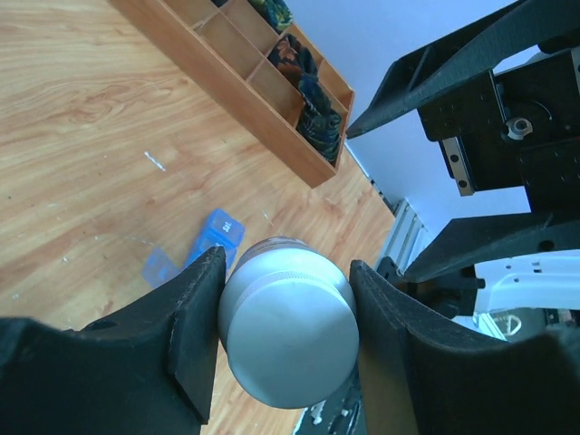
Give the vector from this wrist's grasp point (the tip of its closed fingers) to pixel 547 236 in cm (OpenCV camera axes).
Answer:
(14.6, -0.9, 5.2)

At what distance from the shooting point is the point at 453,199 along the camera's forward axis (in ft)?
2.41

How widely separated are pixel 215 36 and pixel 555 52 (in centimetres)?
42.5

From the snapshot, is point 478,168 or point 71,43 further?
point 71,43

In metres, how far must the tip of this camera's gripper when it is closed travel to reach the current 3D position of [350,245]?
0.41

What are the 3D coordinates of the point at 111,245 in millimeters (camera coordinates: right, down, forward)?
(-155, 21, 297)

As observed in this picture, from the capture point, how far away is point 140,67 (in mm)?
398

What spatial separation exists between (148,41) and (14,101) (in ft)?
0.61

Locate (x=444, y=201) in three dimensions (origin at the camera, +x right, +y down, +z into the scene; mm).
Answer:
(314, -40, 745)

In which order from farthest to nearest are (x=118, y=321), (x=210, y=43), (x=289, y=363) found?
(x=210, y=43), (x=289, y=363), (x=118, y=321)

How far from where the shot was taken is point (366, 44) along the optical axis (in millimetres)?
656

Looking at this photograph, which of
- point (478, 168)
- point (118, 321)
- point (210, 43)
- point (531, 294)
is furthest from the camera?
point (210, 43)

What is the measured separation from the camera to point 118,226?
30.7cm

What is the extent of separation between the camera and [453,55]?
0.19 meters

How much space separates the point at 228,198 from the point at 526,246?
30.0 cm

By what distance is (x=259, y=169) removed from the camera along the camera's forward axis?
47.1 centimetres

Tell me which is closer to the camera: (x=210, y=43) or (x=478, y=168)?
(x=478, y=168)

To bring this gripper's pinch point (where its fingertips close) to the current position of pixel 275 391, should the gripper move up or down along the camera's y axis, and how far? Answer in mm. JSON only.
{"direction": "down", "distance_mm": 30}

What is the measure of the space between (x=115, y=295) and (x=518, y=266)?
16.86 inches

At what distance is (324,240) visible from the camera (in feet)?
1.67

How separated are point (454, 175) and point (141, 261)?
0.26 metres

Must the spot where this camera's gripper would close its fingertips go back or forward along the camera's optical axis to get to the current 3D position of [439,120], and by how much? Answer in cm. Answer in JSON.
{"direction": "forward", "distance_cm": 8.5}

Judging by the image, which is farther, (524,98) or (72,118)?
(72,118)

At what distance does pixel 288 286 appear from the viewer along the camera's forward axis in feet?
0.33

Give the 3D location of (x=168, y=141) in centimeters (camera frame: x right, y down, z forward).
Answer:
(-13.9, -8.6, 38.4)

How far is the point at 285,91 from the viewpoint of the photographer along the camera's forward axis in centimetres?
52.0

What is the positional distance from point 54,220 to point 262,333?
0.829 ft
